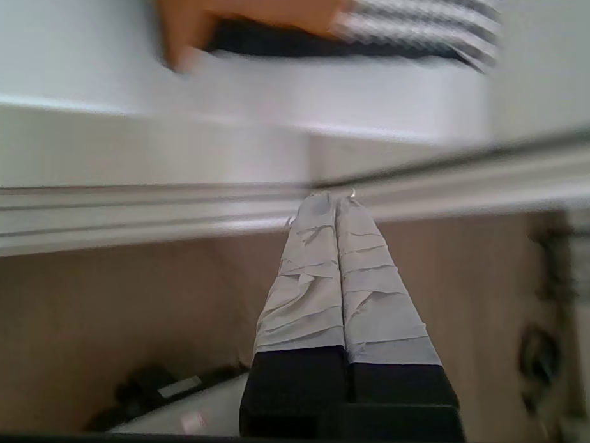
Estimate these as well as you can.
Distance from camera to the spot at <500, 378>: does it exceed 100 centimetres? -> Yes.
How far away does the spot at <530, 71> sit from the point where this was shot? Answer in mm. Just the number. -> 620
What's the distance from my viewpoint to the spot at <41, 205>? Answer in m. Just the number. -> 0.658
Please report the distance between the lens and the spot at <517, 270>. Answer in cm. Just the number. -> 191.7
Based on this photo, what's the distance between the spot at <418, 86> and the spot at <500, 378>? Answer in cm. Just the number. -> 165.6
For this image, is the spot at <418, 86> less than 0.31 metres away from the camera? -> No.
